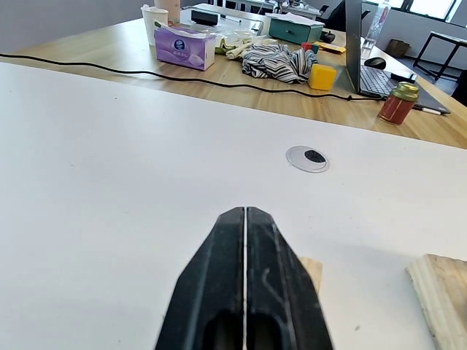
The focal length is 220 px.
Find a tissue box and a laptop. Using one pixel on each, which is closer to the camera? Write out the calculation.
Tissue box: at (180, 47), depth ~ 54.3 cm
Laptop: at (370, 82), depth ~ 65.0 cm
Depths: 54.3 < 65.0
Answer: tissue box
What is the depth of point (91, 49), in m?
0.55
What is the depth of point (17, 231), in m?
0.18
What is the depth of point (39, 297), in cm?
14.7
